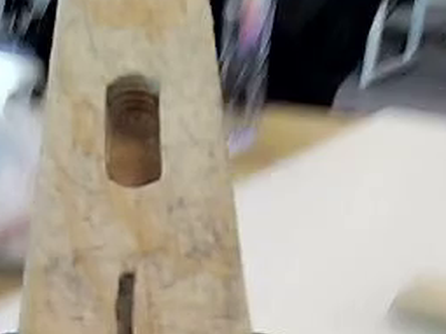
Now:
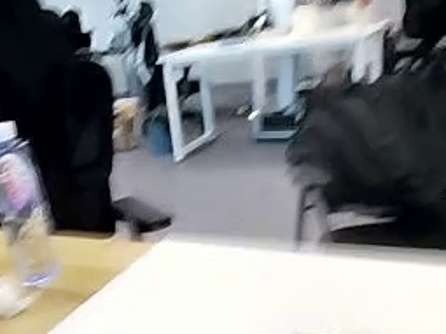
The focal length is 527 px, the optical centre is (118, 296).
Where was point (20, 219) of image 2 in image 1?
[237, 70]
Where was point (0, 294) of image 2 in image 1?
hidden
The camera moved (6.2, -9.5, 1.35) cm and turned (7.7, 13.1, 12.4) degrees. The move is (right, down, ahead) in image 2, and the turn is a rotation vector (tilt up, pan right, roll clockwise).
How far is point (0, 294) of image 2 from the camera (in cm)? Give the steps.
In image 1: hidden, so can't triangulate
Estimated depth ≈ 65.4 cm
